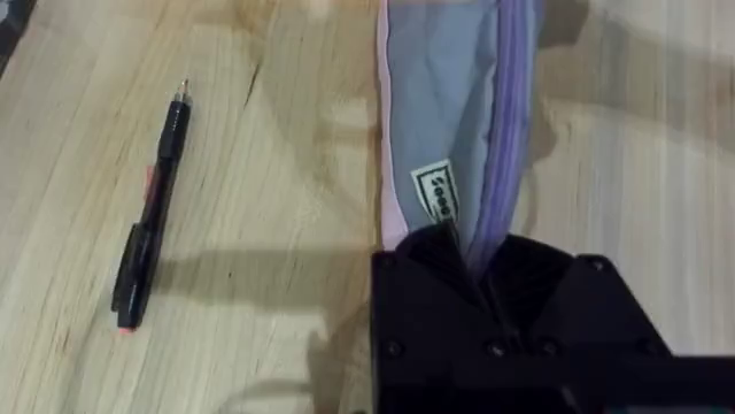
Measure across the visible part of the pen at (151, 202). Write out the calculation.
Physical span ≈ 14.1 cm
Endpoints: (122, 331), (178, 88)
Span in pixels = √((178 − 122)² + (331 − 88)²) = 249 px
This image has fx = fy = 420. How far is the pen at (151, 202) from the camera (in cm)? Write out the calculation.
Depth = focal length × physical span ÷ span in pixels = 420 × 14.1 ÷ 249 = 23.8 cm
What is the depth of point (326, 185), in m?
0.253
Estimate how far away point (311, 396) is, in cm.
22.6
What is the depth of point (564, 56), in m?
0.297
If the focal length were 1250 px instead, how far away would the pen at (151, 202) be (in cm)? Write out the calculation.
Depth = focal length × physical span ÷ span in pixels = 1250 × 14.1 ÷ 249 = 70.8 cm
